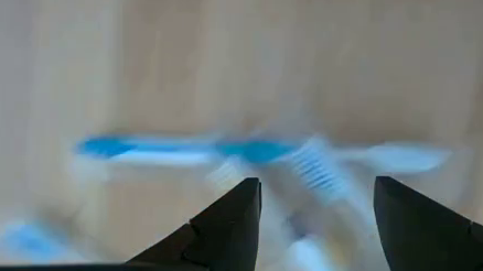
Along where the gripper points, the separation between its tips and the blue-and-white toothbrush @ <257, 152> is 7.4 centimeters.
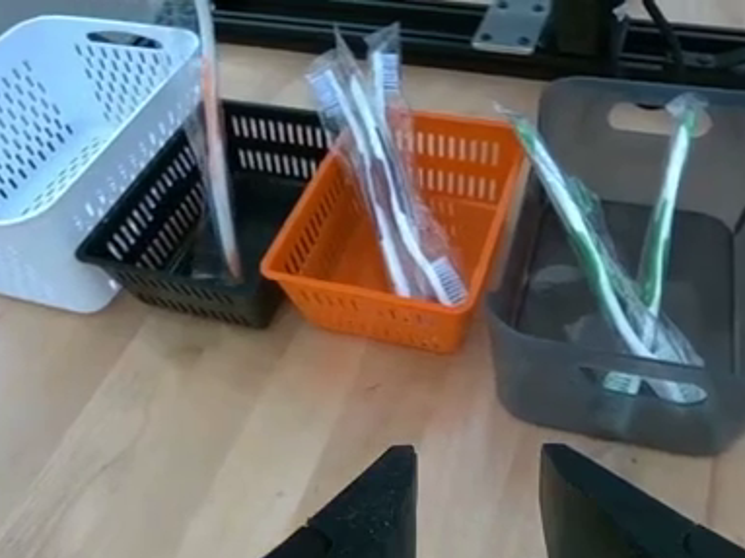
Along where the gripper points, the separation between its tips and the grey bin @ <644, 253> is 23.1 centimeters.
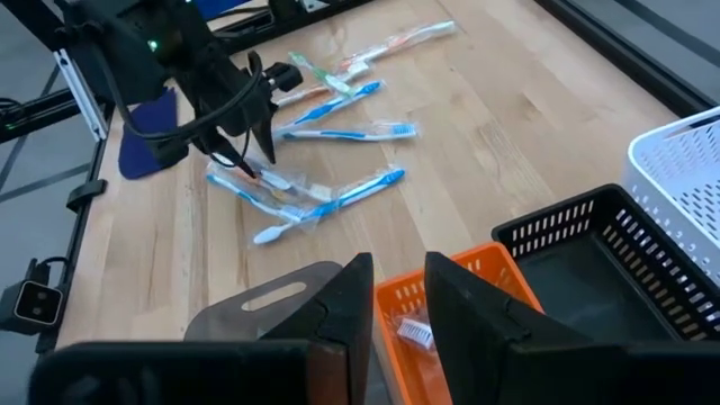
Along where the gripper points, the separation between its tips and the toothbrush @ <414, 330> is 14.0 centimeters.
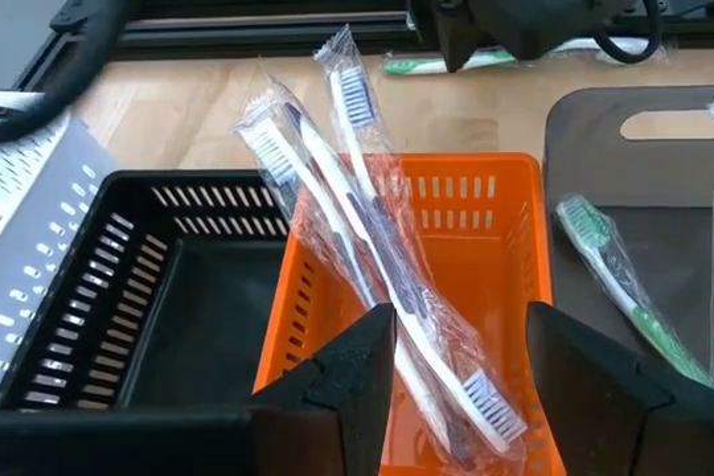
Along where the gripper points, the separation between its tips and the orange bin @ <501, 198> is 11.6 centimeters.
